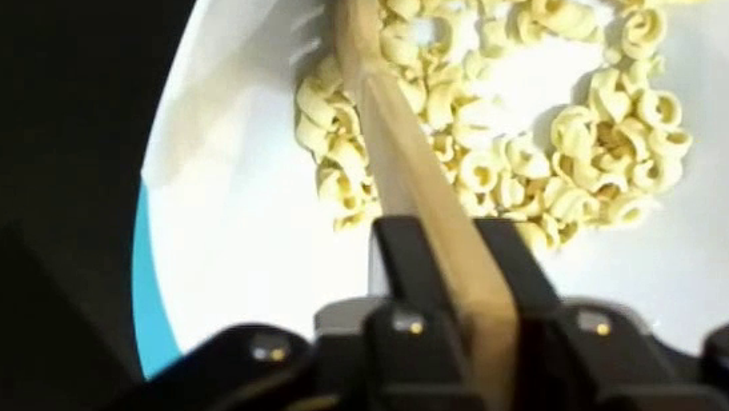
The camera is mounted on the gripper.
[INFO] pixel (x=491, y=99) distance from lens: 17.1 in
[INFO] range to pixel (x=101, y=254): 17.5 in
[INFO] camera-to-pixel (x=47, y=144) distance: 16.6 in
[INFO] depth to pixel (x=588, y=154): 17.1 in
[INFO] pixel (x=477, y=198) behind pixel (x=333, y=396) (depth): 12.6 in
